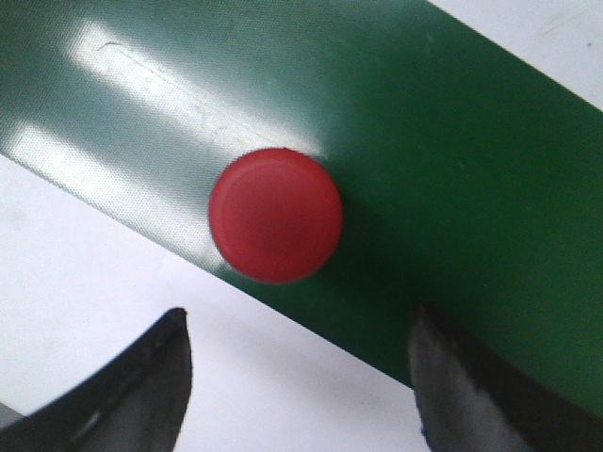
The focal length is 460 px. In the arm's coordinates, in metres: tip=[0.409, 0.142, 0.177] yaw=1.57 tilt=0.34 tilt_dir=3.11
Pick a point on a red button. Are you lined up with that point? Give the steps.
Red button: at (275, 201)
Spot straight below the gripper: (306, 282)
Gap right in the picture ≈ -0.008 m
Gap up in the picture ≈ 0.036 m
Picture right, in the arm's axes = (cos(yaw), sin(yaw)) = (cos(1.57), sin(1.57)) = (0.001, 1.000)
Picture up, in the arm's axes = (-sin(yaw), cos(yaw)) = (-1.000, 0.001)
Move = gap right · picture right + gap up · picture up = -0.008 · (0.001, 1.000) + 0.036 · (-1.000, 0.001) = (-0.036, -0.008) m
Target = tip + move = (0.409, 0.142) + (-0.036, -0.008) = (0.373, 0.134) m
Distance to move = √((-0.036)² + (-0.008)²) = 0.037 m
Lined up (within 0.02 m)? 0.037 ≥ 0.02, so no
